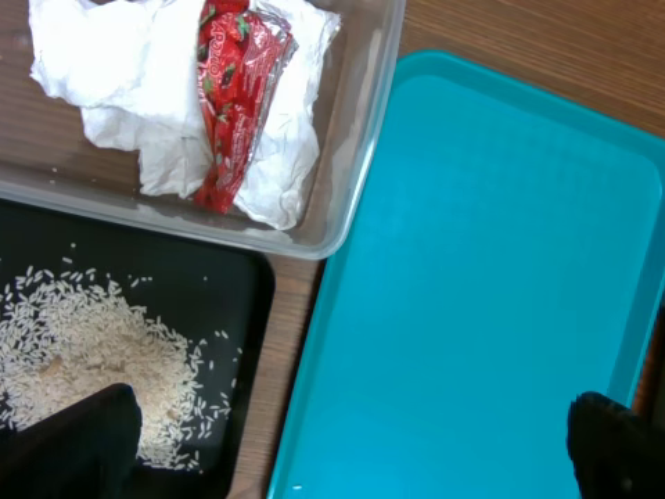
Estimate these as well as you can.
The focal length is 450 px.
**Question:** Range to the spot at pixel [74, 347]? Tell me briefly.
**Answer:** About 31.4 cm from the camera.

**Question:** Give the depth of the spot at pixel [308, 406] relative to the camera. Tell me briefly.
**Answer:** 35.1 cm or so.

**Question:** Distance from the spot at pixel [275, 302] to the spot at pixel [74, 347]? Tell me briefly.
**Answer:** About 13.8 cm apart.

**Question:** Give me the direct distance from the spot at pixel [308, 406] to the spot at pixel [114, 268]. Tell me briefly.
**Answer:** ~17.4 cm

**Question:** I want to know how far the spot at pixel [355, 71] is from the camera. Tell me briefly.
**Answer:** Approximately 31.7 cm.

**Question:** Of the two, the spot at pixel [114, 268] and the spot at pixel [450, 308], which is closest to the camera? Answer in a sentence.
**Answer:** It's the spot at pixel [114, 268].

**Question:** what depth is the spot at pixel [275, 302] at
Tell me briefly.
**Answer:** Looks like 34.2 cm.

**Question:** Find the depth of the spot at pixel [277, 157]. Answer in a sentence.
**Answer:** The depth is 32.2 cm.

